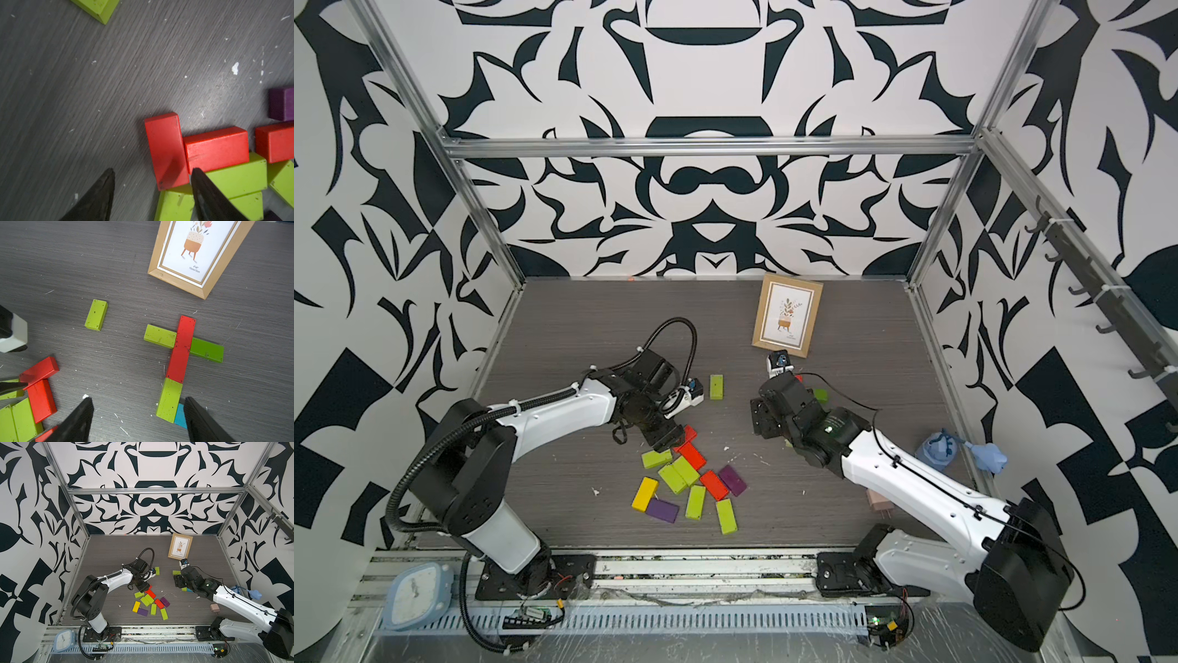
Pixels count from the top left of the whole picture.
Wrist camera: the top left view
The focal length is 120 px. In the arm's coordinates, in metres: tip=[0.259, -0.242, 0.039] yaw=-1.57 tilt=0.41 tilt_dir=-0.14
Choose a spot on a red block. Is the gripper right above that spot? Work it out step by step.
Red block: pixel (166, 149)
Going straight down, the gripper lands at: (150, 160)
Error right in the image ~ 0.013 m
Error up in the image ~ 0.015 m
Image right, in the arm's axes = (cos(yaw), sin(yaw)) = (cos(-1.57), sin(-1.57)) = (0.001, -1.000)
Image up, in the arm's axes = (-sin(yaw), cos(yaw)) = (1.000, 0.001)
Move = error right * image right + error up * image up = 0.013 * (0.001, -1.000) + 0.015 * (1.000, 0.001) = (0.015, -0.013) m
Target = tip + move = (0.259, -0.242) + (0.015, -0.013) = (0.274, -0.255) m
Distance to move = sqrt(0.015**2 + (-0.013)**2) = 0.01985 m
Lined up (within 0.02 m)? 0.01985 < 0.02, so yes
